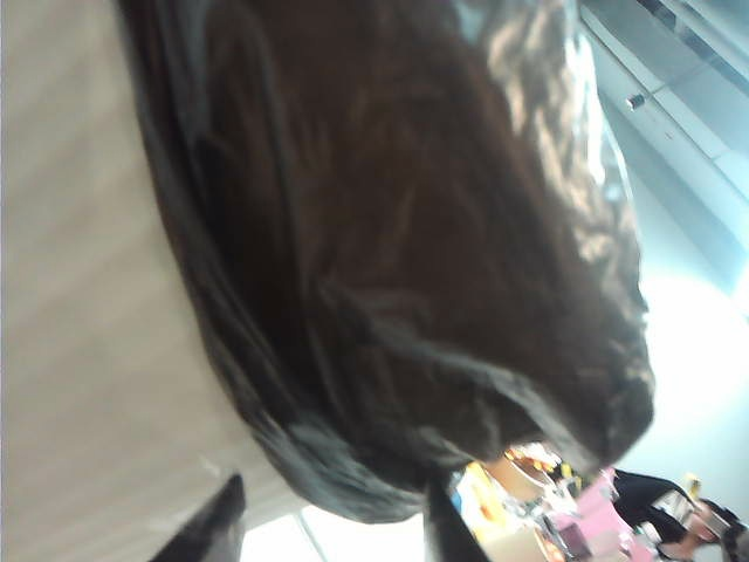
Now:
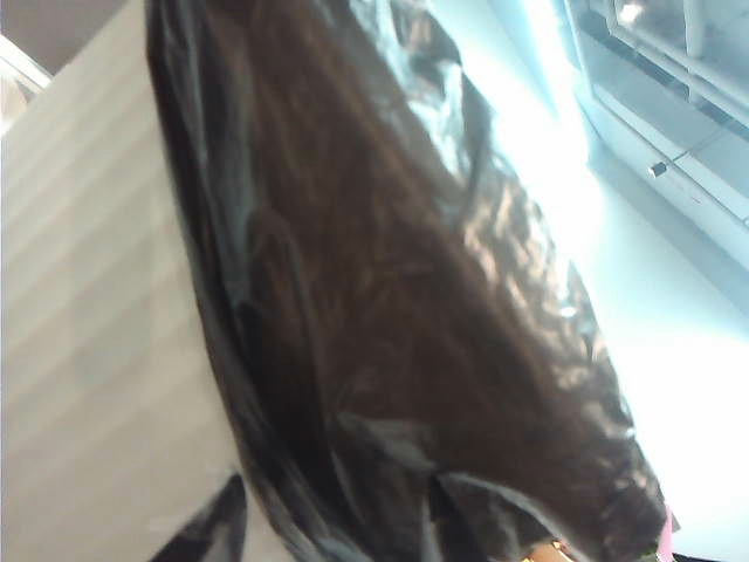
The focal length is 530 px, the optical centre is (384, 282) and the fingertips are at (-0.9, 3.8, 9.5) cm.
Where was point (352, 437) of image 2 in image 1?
[332, 315]
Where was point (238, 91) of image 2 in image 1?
out of view
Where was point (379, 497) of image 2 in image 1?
[359, 383]
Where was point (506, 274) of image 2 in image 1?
[534, 110]
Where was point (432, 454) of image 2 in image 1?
[427, 332]
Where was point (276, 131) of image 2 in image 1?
out of view
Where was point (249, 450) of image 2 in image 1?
[213, 328]
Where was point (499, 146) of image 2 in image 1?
out of view
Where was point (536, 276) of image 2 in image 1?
[569, 119]
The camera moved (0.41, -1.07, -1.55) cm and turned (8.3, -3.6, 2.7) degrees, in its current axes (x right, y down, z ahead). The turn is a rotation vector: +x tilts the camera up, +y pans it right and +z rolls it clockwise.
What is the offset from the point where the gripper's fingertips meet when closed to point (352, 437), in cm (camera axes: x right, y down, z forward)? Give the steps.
In image 1: (332, 315)
Lens distortion: small
With the camera's turn undone = (332, 315) rotated by (-8.3, 3.6, -2.7) degrees = (368, 395)
Parallax in y = 395 − 437 = -42 px
Pixels from centre = 395 − 282 = 113 px
Depth = (focal length × move down − pixels from centre × move ahead) ÷ parallax = (530 × (-1.07) − 113 × (-1.55)) ÷ (-42) = (-567.1 − (-175.15)) ÷ (-42) = -391.95 ÷ (-42) = 9.3 cm
Right of the camera = (x − centre x) × depth ÷ focal length = (352 − 384) × 9.3 ÷ 530 = -0.6 cm
Down from the camera = (y − centre y) × depth ÷ focal length = (437 − 282) × 9.3 ÷ 530 = 2.7 cm
Offset = (right, down, depth) − fingertips = (-0.6, 2.7, 9.3) − (-0.9, 3.8, 9.5) = (0.3, -1.1, -0.2) cm
Between the fingers? maybe
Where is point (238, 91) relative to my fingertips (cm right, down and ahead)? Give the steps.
In image 1: out of view, so can't triangulate
Depth ≈ 8.7 cm
Right of the camera = (x − centre x) × depth ÷ focal length = (238 − 384) × 8.7 ÷ 530 = -2.4 cm
Down from the camera = (y − centre y) × depth ÷ focal length = (91 − 282) × 8.7 ÷ 530 = -3.1 cm
Offset = (right, down, depth) − fingertips = (-2.4, -3.1, 8.7) − (-0.9, 3.8, 9.5) = (-1.5, -6.9, -0.8) cm
Between the fingers? no
